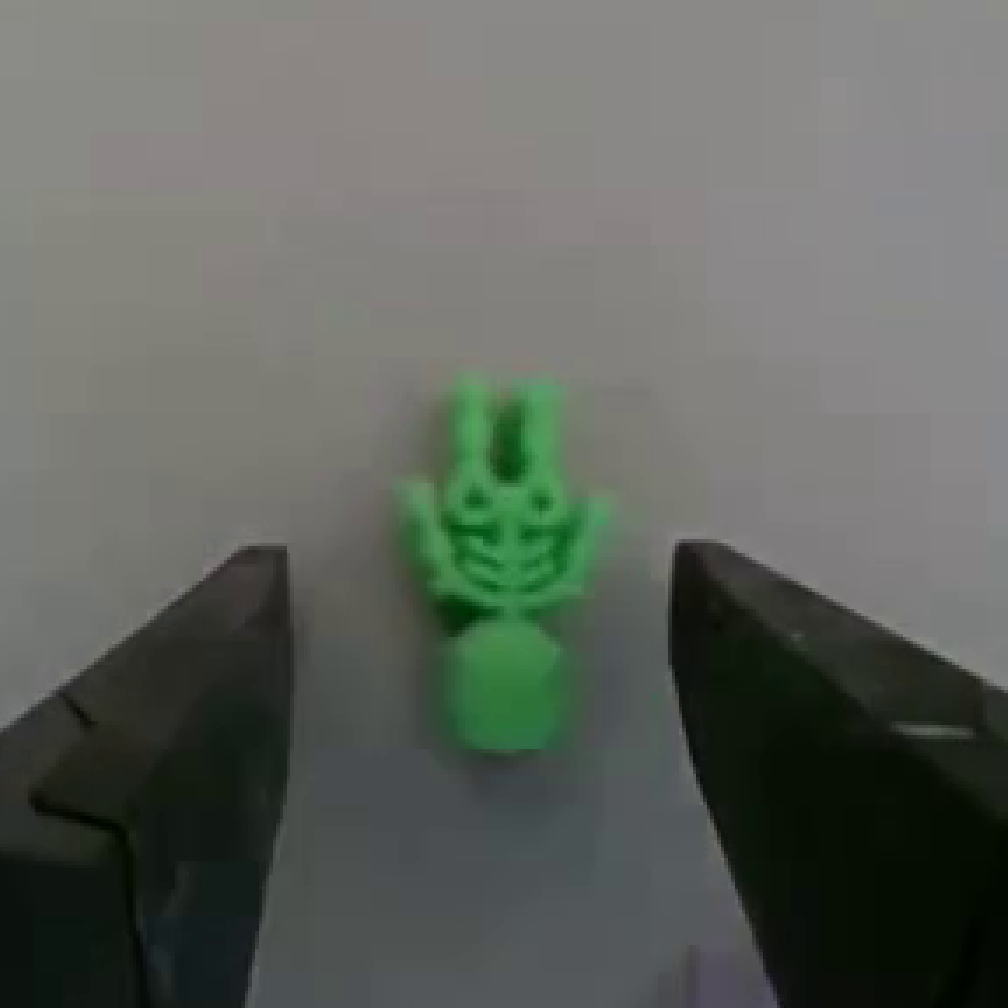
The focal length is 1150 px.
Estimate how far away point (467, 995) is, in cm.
10.6
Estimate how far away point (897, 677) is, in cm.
7.7
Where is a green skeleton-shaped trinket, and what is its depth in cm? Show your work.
Pixel: (498, 586)
Endpoints: (502, 390), (502, 754)
Apparent size = 754 - 390 = 364 px
True size ≈ 3.7 cm
Distance from the camera = focal length × true size / apparent size = 1150 × 3.7 / 364 = 11.7 cm
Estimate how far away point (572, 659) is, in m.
0.115
